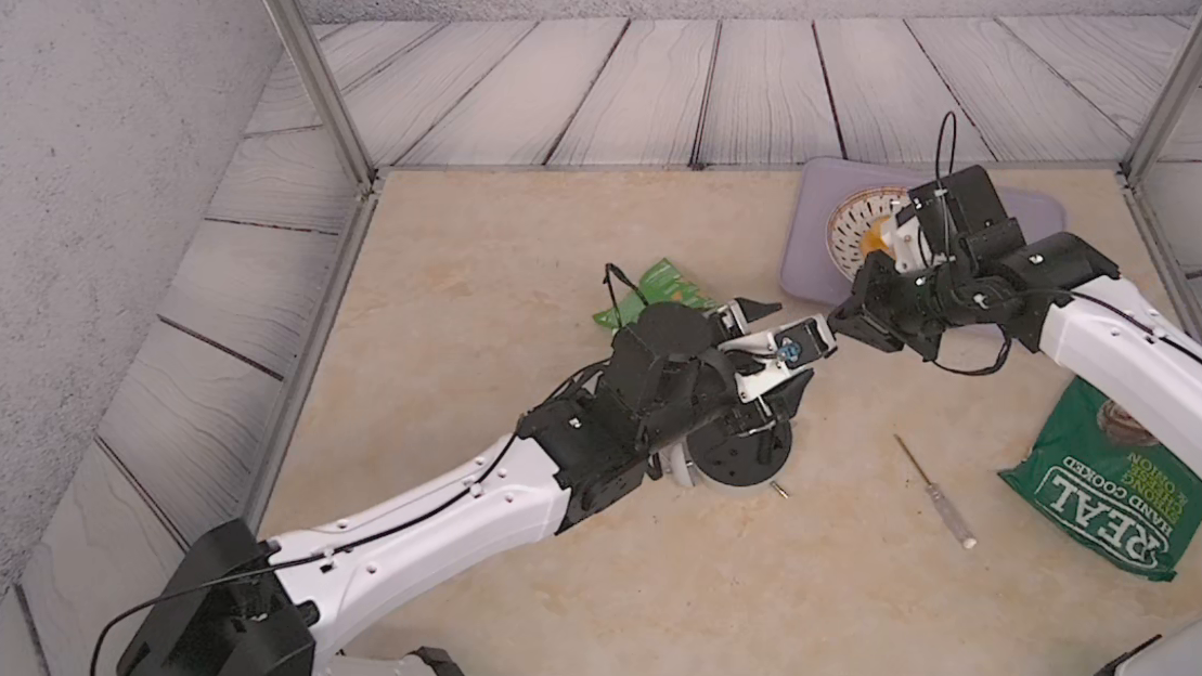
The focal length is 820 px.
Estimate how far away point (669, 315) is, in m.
0.606
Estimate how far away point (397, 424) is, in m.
0.970
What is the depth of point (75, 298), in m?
0.708
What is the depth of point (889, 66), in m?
1.131
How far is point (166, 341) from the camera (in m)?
0.827
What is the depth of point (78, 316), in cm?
71.0
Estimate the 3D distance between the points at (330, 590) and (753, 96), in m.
0.869
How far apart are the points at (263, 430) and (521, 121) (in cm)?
52.9
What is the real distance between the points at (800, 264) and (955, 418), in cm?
27.9
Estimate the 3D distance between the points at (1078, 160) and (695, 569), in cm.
85.1
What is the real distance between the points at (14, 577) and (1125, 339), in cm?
85.0
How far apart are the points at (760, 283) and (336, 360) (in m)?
0.551
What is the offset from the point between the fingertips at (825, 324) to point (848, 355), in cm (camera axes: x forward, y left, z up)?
-3.4, -1.7, -2.6
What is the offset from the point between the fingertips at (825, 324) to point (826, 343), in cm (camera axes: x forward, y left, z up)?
-16.8, 2.4, 0.4
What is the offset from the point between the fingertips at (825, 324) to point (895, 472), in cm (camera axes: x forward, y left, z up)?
10.7, -9.5, -18.0
